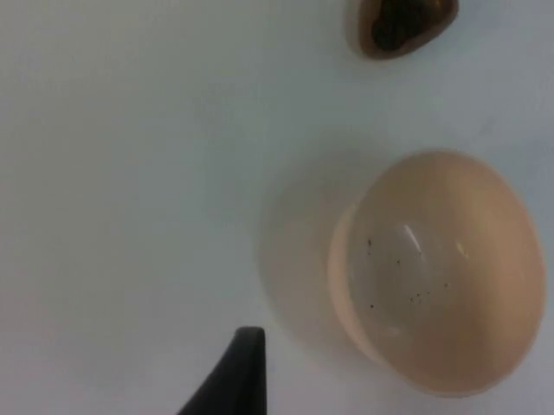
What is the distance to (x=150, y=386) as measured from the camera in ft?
1.011

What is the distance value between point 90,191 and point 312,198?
0.475ft

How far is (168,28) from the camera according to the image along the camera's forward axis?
353 millimetres

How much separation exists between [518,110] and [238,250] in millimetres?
279

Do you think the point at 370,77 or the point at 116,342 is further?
the point at 370,77

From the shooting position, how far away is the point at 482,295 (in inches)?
14.97

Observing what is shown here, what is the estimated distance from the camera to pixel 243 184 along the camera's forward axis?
0.352 meters

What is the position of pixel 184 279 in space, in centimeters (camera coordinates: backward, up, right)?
(-32.7, -3.9, -5.9)

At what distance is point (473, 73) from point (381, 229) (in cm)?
16.6

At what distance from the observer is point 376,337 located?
0.367 m

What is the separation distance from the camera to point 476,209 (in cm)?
37.4

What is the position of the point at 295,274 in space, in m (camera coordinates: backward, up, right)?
(-0.354, -0.038, 0.010)

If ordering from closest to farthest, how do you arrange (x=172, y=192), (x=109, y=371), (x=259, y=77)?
(x=109, y=371)
(x=172, y=192)
(x=259, y=77)

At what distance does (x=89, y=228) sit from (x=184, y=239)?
0.183 ft

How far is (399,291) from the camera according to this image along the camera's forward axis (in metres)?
0.382

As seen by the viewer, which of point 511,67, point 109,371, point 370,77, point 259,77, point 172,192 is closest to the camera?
point 109,371

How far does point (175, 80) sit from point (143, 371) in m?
0.183

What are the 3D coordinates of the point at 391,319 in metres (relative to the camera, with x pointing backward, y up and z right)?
(-0.375, -0.072, 0.078)

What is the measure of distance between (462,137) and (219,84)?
20.0 cm

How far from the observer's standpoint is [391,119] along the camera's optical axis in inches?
15.96

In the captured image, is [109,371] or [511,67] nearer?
[109,371]

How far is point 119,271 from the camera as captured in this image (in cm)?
31.4

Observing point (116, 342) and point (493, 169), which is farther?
point (493, 169)
